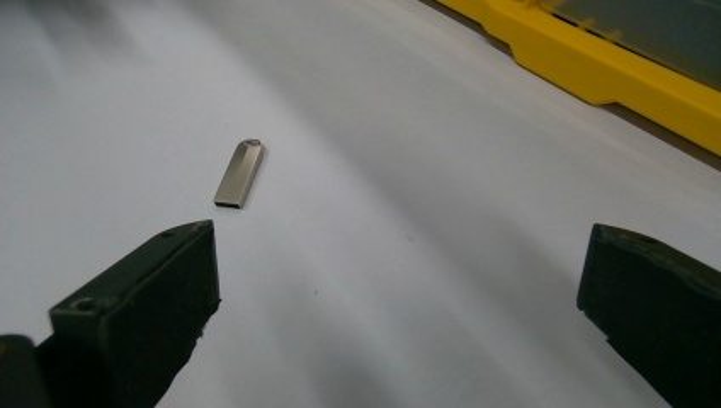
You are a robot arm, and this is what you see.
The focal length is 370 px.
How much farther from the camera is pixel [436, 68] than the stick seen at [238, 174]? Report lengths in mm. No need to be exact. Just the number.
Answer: 43
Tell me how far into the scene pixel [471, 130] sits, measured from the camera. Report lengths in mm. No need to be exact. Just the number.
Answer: 185
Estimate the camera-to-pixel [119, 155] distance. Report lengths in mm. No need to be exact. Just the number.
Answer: 186
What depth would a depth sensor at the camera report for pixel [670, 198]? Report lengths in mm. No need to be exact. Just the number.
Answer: 156
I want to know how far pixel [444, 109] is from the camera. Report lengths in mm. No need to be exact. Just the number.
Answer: 194
